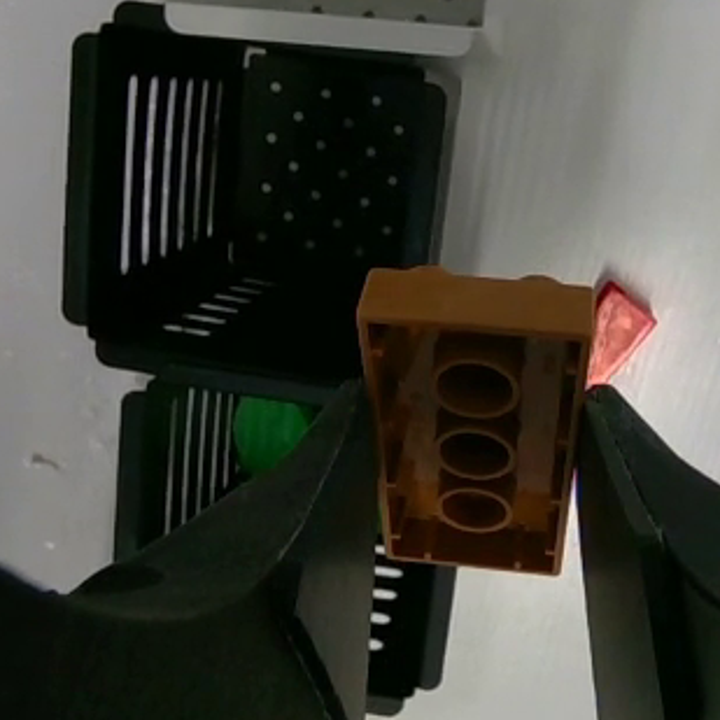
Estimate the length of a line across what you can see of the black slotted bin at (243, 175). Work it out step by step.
True size ≈ 8.4 cm
Edges: (68, 195), (431, 240)
Size in pixels = √((431 − 68)² + (240 − 195)²) = 366 px
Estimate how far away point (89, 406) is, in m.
0.326
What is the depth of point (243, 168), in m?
0.312
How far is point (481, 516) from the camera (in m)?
0.152
